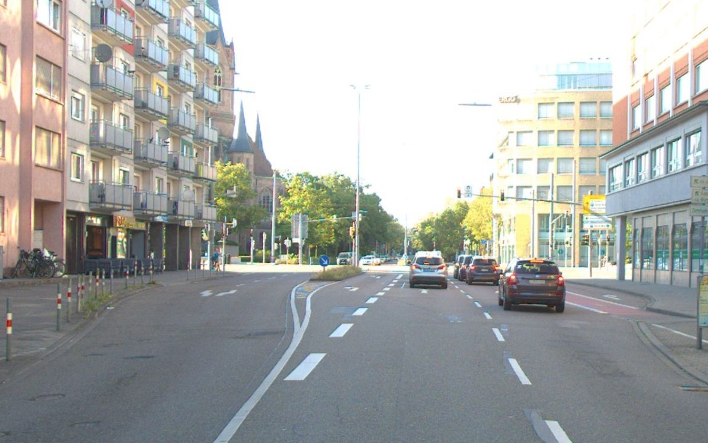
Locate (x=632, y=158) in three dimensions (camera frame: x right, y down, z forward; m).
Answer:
(17.06, -3.68, 58.29)

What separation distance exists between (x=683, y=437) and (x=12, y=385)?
8541mm

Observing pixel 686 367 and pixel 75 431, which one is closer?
pixel 75 431

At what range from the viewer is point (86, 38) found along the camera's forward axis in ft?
161

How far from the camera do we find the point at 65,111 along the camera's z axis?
149 feet

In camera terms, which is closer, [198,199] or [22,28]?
[22,28]

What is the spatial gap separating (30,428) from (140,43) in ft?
165

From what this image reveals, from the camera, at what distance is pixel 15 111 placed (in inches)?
1613

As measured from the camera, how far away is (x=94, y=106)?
171 ft

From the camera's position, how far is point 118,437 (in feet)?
28.7

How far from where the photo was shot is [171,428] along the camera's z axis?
898 cm

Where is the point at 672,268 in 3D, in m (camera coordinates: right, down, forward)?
(16.67, 2.33, 49.45)

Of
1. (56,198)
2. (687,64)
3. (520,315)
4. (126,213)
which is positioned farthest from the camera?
(126,213)

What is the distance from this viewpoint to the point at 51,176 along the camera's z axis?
43927 millimetres

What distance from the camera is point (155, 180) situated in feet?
202

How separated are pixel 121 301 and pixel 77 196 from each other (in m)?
17.5

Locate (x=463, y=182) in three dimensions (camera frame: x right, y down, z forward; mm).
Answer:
(8374, -2802, 73413)

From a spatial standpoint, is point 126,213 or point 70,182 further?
point 126,213

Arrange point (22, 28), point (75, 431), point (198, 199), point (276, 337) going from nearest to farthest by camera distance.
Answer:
1. point (75, 431)
2. point (276, 337)
3. point (22, 28)
4. point (198, 199)

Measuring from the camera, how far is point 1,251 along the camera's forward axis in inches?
1464

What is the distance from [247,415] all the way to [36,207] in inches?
1512

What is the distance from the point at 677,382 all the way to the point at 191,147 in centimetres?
6111

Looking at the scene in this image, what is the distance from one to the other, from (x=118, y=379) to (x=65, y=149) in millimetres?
34294
